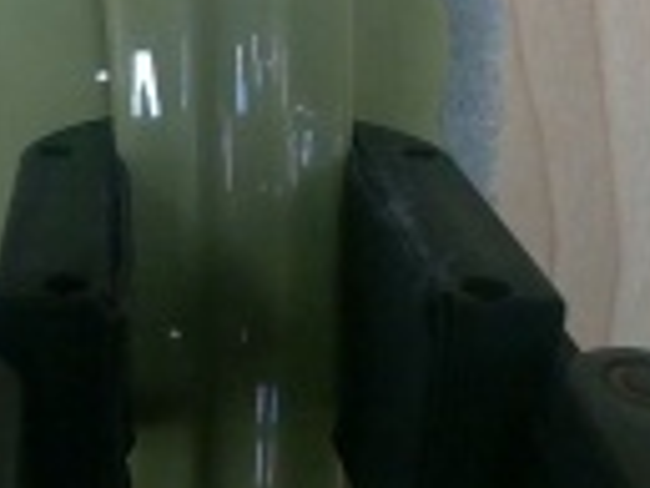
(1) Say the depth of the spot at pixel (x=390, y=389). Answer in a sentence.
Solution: As far as I can tell, the spot at pixel (x=390, y=389) is 3.5 inches from the camera.
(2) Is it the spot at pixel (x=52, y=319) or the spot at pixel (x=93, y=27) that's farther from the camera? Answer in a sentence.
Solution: Of the spot at pixel (x=52, y=319) and the spot at pixel (x=93, y=27), the camera is farther from the spot at pixel (x=93, y=27).
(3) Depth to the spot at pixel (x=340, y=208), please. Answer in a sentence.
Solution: The spot at pixel (x=340, y=208) is at a depth of 4.0 inches.
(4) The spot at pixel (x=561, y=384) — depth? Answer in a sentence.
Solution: From the viewpoint of this photo, the spot at pixel (x=561, y=384) is 3.1 inches away.
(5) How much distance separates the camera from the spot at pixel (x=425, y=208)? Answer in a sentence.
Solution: The range from the camera to the spot at pixel (x=425, y=208) is 3.6 inches.
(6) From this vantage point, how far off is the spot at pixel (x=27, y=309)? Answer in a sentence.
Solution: In this image, the depth of the spot at pixel (x=27, y=309) is roughly 2.9 inches.
